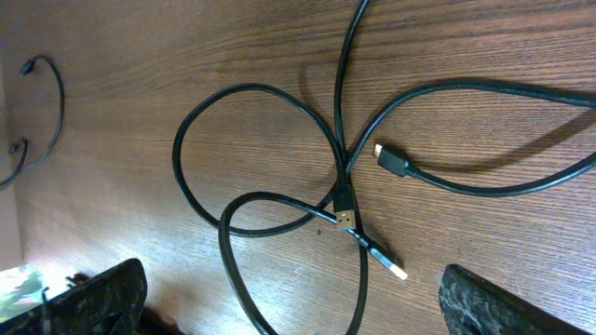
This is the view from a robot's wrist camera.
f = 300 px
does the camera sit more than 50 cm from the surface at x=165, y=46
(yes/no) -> no
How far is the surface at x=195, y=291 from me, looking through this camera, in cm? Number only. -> 36.5
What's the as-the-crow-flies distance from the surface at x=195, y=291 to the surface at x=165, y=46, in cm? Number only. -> 29.6
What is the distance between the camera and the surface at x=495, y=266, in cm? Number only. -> 18.5
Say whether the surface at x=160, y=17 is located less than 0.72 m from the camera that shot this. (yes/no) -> yes
